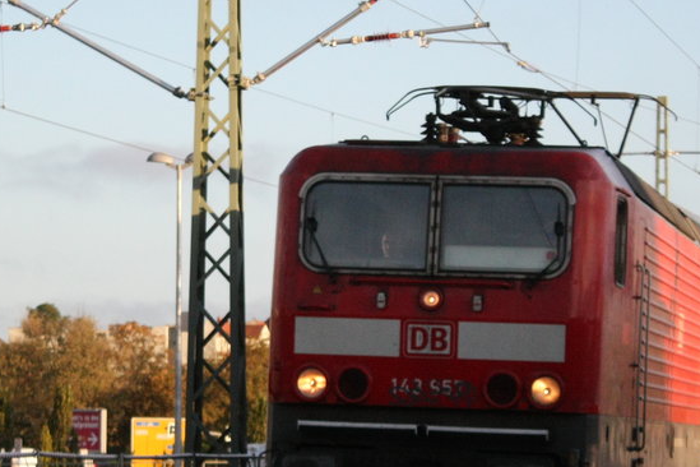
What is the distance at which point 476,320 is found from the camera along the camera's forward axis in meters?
16.1

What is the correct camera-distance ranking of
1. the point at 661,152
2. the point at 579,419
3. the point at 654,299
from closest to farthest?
the point at 579,419 → the point at 654,299 → the point at 661,152

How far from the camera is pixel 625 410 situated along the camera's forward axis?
1766 centimetres

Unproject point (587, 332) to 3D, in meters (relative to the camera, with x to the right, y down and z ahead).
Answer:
(1.87, 0.78, 16.01)

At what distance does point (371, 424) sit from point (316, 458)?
0.52 metres

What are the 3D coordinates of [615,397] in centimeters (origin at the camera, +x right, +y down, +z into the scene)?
(221, 137, 1697)

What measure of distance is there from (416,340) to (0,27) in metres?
8.19

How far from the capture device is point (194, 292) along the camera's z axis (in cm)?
1838

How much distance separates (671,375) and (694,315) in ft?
6.83

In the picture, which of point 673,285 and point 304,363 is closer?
point 304,363

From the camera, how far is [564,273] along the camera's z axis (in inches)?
633

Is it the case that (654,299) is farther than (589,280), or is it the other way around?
(654,299)

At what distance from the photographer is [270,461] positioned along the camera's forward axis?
1631 centimetres

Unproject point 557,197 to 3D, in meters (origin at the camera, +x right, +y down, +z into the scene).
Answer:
(1.66, -0.29, 16.31)

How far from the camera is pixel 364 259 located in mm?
16383

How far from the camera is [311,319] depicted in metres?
16.3

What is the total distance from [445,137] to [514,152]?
145cm

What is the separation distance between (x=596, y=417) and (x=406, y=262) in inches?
77.0

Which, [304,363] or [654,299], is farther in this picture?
[654,299]

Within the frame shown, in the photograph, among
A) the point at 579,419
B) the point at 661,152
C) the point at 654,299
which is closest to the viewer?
the point at 579,419

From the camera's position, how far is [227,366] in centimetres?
2003

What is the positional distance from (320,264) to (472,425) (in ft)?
5.86

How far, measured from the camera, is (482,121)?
1865 centimetres
